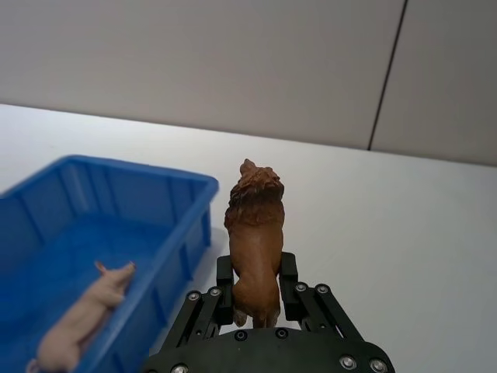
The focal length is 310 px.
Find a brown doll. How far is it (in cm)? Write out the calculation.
Position in the image: (255, 225)
Opposite edges: (249, 315), (257, 166)
Size in the image = √((257 - 249)² + (315 - 166)²) = 149 px
Actual size ≈ 7.9 cm
Distance from the camera = focal length × actual size / size in the image = 310 × 7.9 / 149 = 16.4 cm
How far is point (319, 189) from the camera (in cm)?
41.1
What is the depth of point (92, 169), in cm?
32.0
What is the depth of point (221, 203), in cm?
38.3
